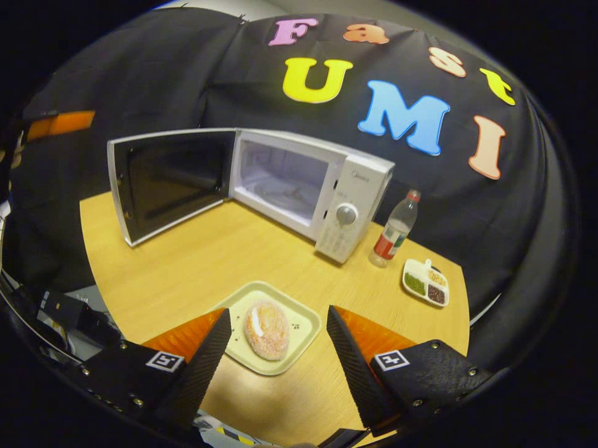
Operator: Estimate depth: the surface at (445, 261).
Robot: 57.1 cm
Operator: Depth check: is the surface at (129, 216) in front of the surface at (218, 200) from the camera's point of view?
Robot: yes
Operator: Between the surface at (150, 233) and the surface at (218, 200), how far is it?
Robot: 23.0 cm
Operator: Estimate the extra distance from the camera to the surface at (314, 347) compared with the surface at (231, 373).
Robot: 6.6 cm
